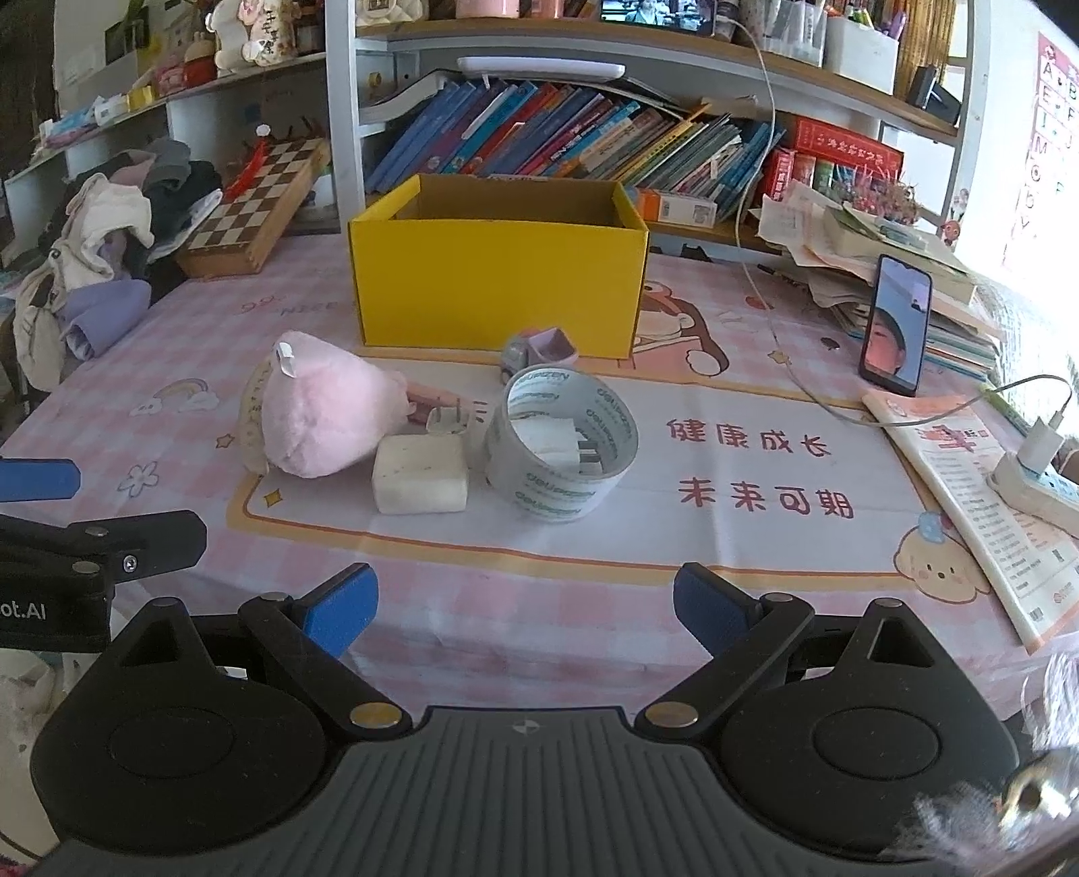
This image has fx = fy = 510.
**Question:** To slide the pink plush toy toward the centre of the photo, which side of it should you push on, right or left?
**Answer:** left

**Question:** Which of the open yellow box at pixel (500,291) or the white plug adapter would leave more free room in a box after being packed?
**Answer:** the white plug adapter

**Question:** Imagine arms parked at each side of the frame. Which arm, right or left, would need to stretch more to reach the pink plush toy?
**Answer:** right

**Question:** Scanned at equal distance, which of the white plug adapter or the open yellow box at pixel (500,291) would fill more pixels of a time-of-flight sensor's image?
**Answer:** the open yellow box

